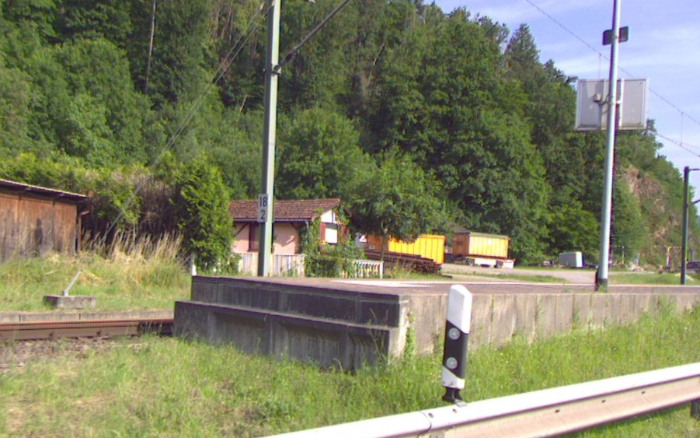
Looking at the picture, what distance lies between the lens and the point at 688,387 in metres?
6.65

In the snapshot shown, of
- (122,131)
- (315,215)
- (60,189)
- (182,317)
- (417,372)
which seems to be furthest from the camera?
(122,131)

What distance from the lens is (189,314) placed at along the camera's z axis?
28.3ft

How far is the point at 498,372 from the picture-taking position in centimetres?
689

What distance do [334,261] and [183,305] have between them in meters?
20.6

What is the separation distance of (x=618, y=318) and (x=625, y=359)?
2.22 meters

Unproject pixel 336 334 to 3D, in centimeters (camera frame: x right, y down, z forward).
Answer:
(-14, 105, 731)

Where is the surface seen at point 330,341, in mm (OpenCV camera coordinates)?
(-199, 1131, 7401)

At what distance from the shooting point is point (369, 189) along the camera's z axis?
109 feet

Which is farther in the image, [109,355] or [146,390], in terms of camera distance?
[109,355]

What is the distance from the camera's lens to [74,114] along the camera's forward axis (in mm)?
70738

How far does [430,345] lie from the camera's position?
732cm

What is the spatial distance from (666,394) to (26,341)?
6068mm

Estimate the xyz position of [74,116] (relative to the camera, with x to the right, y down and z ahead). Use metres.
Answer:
(-25.84, -9.27, 70.31)

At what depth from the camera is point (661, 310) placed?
11.8 metres

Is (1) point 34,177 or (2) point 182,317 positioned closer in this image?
(2) point 182,317

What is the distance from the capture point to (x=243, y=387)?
253 inches

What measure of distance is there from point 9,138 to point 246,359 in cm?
6233

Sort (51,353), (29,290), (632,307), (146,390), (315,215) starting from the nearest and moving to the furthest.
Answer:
1. (146,390)
2. (51,353)
3. (632,307)
4. (29,290)
5. (315,215)

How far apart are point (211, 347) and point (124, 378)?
6.16 feet

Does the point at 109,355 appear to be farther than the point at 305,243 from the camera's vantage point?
No

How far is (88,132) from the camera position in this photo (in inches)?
2824

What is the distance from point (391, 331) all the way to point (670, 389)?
2.24 metres
